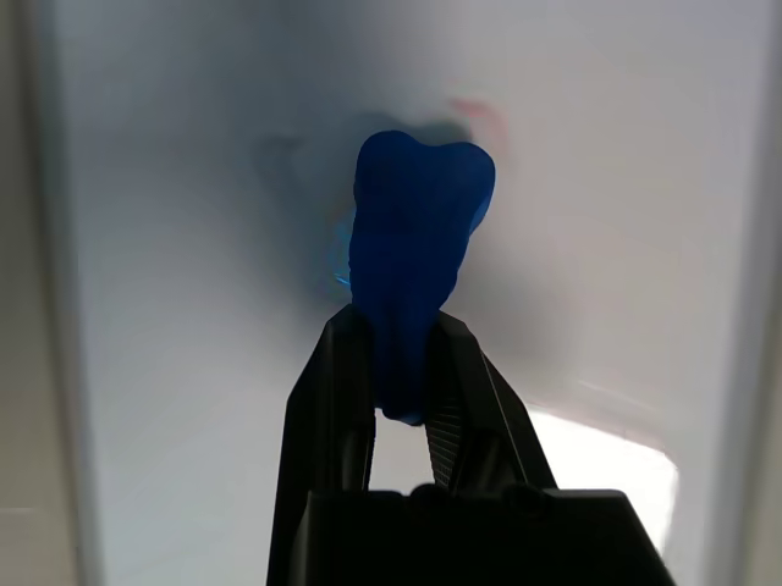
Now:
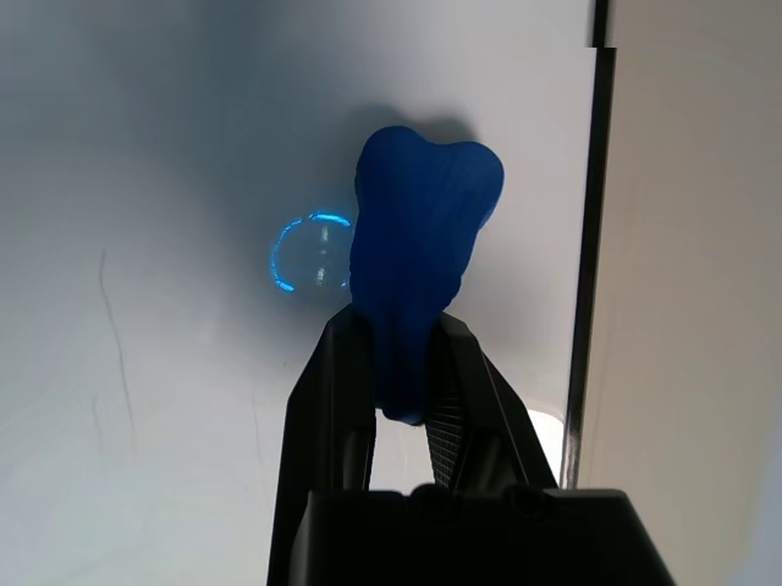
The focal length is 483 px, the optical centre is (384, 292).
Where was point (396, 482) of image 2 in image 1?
hidden
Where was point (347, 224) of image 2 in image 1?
hidden
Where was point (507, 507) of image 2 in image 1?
on the gripper
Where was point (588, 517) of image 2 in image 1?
on the gripper
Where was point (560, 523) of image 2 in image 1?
on the gripper
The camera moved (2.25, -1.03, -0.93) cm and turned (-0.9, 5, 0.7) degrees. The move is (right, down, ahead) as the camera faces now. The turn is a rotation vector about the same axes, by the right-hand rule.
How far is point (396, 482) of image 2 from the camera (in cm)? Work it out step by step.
Match in image 1: hidden, so can't triangulate
Depth by eye ~ 19.7 cm
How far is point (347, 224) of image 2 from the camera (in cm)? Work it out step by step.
Match in image 1: hidden, so can't triangulate
Depth by eye ~ 15.8 cm
